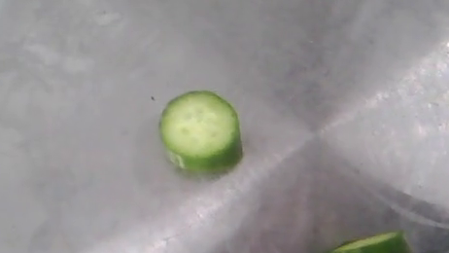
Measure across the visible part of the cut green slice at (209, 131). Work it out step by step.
Actual size ≈ 2.4 cm
Edge pixels: (161, 136), (239, 128)
Apparent size = √((239 - 161)² + (136 - 128)²) = 78 px
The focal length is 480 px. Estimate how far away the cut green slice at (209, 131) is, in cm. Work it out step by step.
Distance = focal length · actual size / apparent size = 480 · 2.4 / 78 = 14.8 cm
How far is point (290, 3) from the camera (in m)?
0.185
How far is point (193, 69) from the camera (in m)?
0.168
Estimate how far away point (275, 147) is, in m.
0.165
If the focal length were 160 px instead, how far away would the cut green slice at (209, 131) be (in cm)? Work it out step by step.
Distance = focal length · actual size / apparent size = 160 · 2.4 / 78 = 4.9 cm
